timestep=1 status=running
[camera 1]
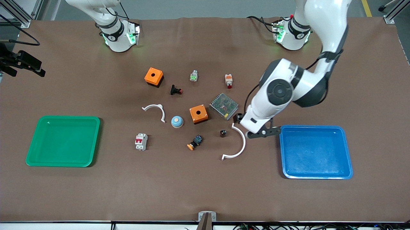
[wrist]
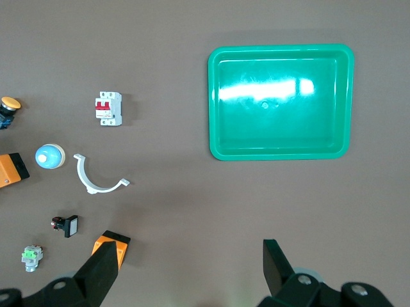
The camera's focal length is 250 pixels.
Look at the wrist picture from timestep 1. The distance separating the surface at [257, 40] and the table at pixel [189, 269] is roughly 61.6 centimetres.
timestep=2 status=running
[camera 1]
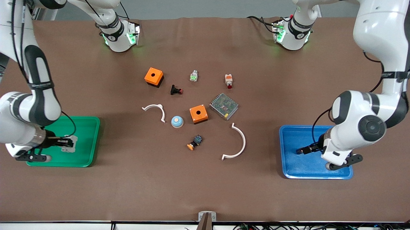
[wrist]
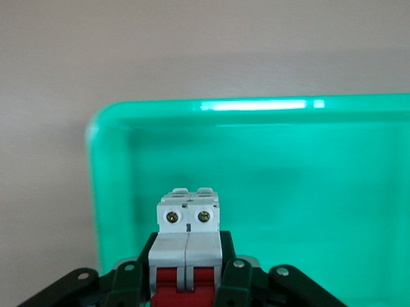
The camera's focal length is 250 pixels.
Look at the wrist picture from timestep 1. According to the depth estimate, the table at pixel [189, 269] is 67.6 centimetres from the camera.
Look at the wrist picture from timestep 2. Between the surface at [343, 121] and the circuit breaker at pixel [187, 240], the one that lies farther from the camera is the surface at [343, 121].
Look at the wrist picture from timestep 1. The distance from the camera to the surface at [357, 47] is 58.0 centimetres.
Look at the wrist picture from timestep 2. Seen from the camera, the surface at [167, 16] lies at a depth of 23.2 centimetres.
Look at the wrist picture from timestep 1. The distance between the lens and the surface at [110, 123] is 57.6 centimetres.
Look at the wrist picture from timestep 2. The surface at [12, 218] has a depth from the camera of 26.9 centimetres.
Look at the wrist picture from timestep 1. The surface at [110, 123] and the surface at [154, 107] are 11.1 centimetres apart.
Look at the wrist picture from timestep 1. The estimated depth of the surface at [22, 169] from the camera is 63.0 centimetres.
